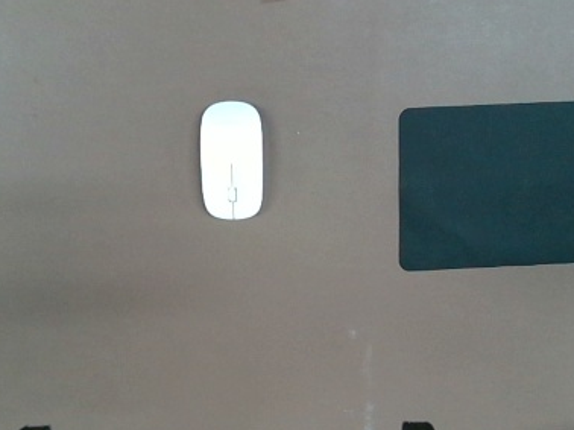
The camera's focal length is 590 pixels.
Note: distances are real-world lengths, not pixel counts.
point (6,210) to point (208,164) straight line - 20.5 centimetres
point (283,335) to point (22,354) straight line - 27.2 centimetres
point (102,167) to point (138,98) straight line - 7.6 centimetres
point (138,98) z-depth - 54.7 centimetres
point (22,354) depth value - 60.0 centimetres
